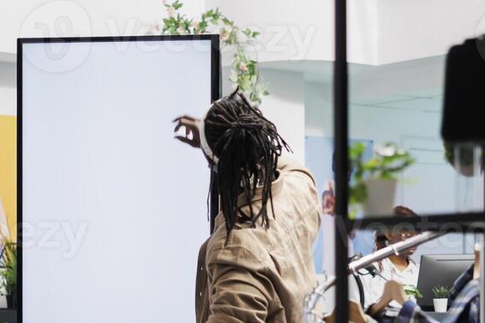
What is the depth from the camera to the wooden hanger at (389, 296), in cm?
243.4
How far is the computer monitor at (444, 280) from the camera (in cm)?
555.1
